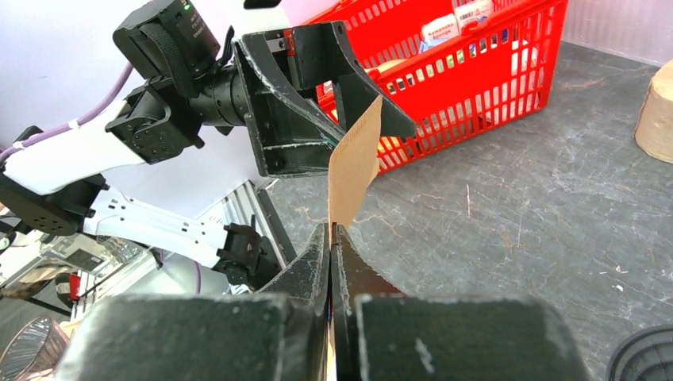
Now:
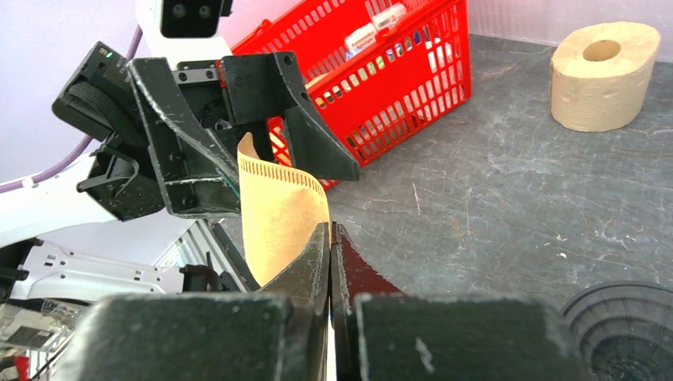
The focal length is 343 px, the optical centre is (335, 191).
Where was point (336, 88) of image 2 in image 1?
[409, 76]
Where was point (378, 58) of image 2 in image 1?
[459, 52]
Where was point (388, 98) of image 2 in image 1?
[459, 95]
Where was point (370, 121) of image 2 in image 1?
[435, 114]
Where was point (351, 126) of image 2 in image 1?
[416, 117]
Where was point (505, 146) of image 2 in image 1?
[575, 164]
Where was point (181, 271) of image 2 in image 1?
[225, 228]
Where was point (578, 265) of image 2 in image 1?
[635, 301]
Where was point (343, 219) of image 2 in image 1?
[389, 207]
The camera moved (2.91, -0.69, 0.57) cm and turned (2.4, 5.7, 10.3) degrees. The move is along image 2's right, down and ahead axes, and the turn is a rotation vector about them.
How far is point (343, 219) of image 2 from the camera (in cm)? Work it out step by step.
Match in image 1: (389, 207)
Lens distortion: small
With the camera's turn undone = (389, 207) rotated by (-2.4, -5.7, -10.3) degrees = (358, 214)
Parallax in x = 358 - 343 = 15 px
Pixels from centre = 358 - 335 = 23 px
Depth = (focal length * move right - pixels from centre * move ahead) / parallax = (343 * 2.91 - 23 * 0.57) / 15 = (998.13 - 13.11) / 15 = 985.02 / 15 = 65.7 cm
